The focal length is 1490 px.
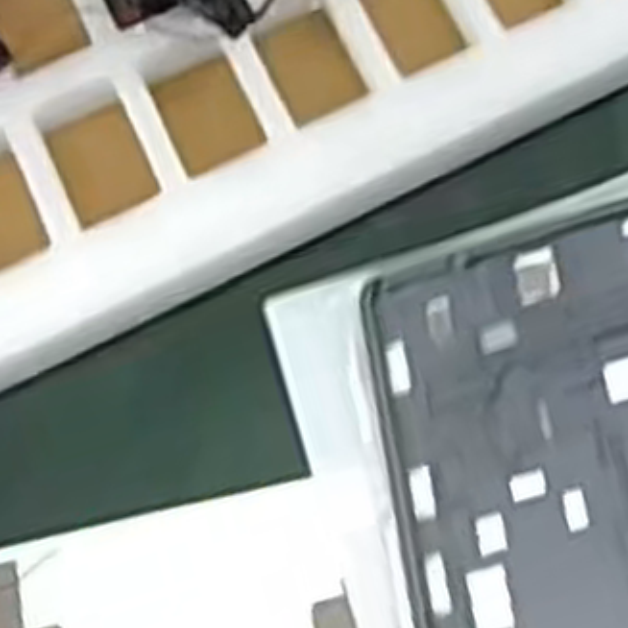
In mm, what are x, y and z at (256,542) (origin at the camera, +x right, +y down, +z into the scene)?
(-16, 63, 429)

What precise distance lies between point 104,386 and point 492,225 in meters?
0.123

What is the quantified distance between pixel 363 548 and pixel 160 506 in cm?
6.0

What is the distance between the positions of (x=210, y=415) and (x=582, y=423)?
0.356 feet

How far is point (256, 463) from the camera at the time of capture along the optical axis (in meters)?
0.435

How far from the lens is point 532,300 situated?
422 mm

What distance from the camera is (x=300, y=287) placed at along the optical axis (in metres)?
0.446

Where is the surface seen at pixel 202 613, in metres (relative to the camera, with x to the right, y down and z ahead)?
(-0.030, 0.081, 0.424)

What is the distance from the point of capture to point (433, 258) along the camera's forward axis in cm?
43.4

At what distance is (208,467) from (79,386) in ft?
0.148

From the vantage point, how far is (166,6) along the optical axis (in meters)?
0.456

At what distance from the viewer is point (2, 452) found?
0.442m

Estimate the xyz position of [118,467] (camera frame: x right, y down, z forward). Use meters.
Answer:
(-0.055, 0.043, 0.439)

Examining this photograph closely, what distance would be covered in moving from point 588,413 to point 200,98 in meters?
0.155

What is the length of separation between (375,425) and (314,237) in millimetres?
60

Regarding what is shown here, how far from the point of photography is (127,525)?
1.422 ft

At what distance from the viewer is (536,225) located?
1.403 ft

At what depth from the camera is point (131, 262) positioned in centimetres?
44.1
